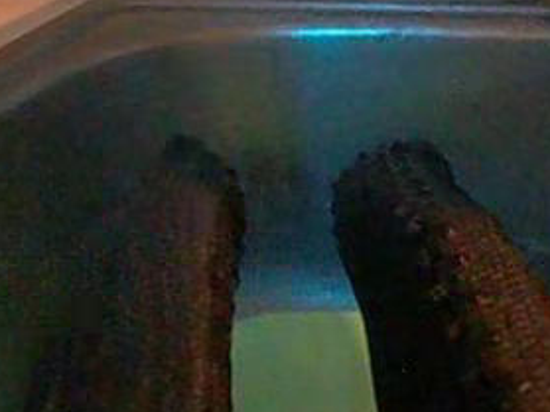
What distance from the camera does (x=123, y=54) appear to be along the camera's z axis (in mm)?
369

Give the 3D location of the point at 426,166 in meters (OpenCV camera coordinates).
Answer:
(0.017, -0.005, 0.090)

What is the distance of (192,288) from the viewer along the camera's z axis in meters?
0.069

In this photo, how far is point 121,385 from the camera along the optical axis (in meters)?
0.060

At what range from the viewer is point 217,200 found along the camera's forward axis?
87 millimetres

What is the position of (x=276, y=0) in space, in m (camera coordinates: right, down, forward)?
(0.001, -0.108, 0.408)

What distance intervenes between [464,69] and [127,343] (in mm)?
343

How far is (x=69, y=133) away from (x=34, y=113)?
2.2 centimetres

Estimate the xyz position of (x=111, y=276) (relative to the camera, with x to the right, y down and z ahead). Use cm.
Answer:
(-1.5, 0.6, 7.1)

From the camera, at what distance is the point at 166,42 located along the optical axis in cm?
38.1

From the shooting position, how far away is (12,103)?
31.2cm

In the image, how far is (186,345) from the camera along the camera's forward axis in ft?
0.208

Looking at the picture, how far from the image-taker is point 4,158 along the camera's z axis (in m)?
0.302

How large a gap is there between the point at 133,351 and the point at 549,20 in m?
0.354

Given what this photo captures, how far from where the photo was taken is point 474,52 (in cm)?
37.7

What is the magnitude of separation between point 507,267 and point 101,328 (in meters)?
0.036

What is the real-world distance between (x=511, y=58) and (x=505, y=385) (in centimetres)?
33.5
